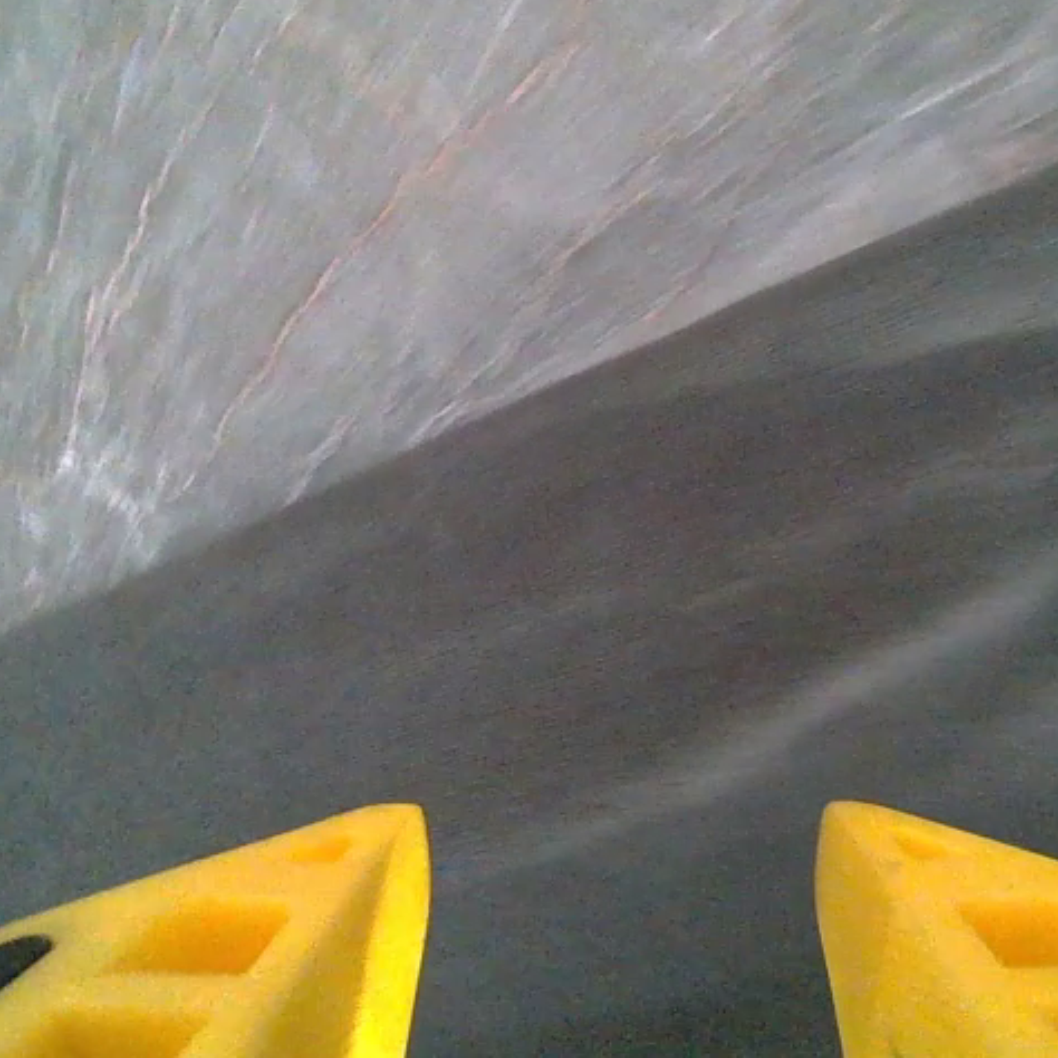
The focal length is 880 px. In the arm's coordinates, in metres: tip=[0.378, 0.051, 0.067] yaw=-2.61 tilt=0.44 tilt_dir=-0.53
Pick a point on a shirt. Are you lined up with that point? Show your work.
Shirt: at (791, 612)
Going straight down, the gripper lands at: (693, 709)
Error right in the image ≈ 0.015 m
Error up in the image ≈ 0.017 m
Image right, in the arm's axes = (cos(yaw), sin(yaw)) = (cos(-2.61), sin(-2.61)) = (-0.862, -0.507)
Image up, in the arm's axes = (-sin(yaw), cos(yaw)) = (0.507, -0.862)
Move = error right × image right + error up × image up = 0.015 × (-0.862, -0.507) + 0.017 × (0.507, -0.862) = (-0.004, -0.022) m
Goal = tip + move = (0.378, 0.051) + (-0.004, -0.022) = (0.374, 0.029) m
Length of the move = √((-0.004)² + (-0.022)²) = 0.022 m
Lined up (within 0.02 m)? 0.022 ≥ 0.02, so no
